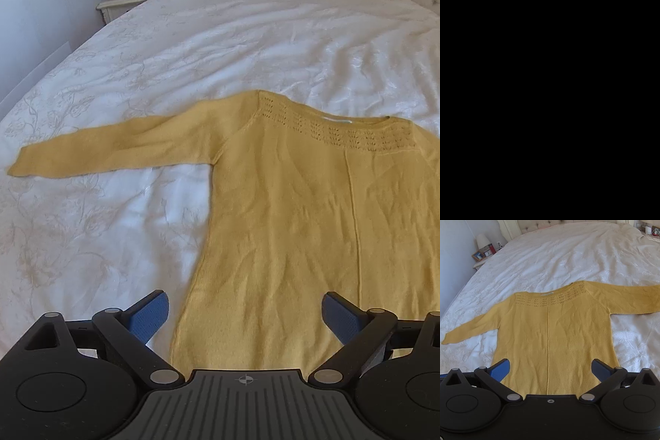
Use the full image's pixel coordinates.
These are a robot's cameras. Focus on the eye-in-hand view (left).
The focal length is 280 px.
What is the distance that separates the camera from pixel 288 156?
398 mm

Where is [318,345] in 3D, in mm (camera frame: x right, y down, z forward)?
(107, 139, 271)

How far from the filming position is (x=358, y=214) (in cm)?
34.5

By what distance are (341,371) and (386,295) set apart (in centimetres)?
29.0

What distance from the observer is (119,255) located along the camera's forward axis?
33.7 centimetres

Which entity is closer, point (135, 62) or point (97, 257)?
point (97, 257)

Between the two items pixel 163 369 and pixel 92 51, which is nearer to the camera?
pixel 163 369

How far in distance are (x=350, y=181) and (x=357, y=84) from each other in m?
0.279

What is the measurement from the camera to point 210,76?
0.509 metres

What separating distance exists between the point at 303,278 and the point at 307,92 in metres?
0.362

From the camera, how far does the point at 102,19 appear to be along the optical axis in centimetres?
130.3

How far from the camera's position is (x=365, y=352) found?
0.065 m

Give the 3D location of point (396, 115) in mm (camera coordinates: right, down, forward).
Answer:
(341, -213, 441)

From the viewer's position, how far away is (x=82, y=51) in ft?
1.965

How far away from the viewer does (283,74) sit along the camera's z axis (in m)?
0.506

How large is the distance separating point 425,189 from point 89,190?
0.528 meters
